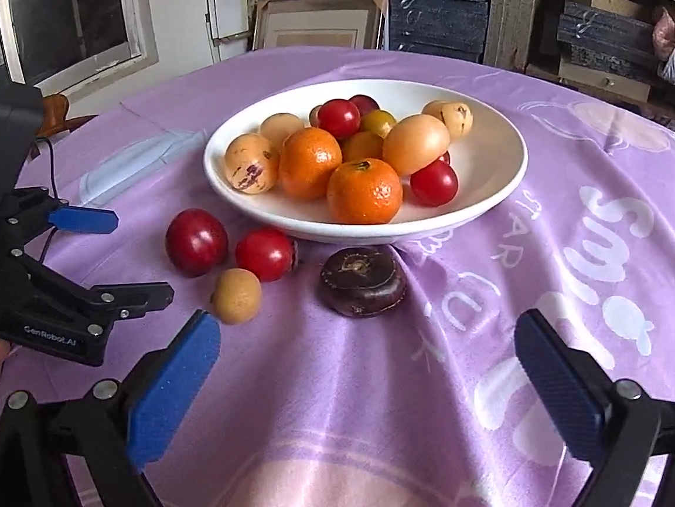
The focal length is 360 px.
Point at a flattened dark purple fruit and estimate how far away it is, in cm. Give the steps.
Location: (362, 281)
Opposite edges: (319, 284), (405, 279)
Size in the image = sqrt((405 - 319)^2 + (284 - 279)^2) = 86 px
Actual size: about 4.4 cm
Distance from the camera = focal length * actual size / size in the image = 360 * 4.4 / 86 = 18.4 cm
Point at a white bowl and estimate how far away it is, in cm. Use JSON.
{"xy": [494, 191], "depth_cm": 21.5}
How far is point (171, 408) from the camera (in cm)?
7.1
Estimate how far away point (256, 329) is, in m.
0.178
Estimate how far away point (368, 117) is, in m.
0.281
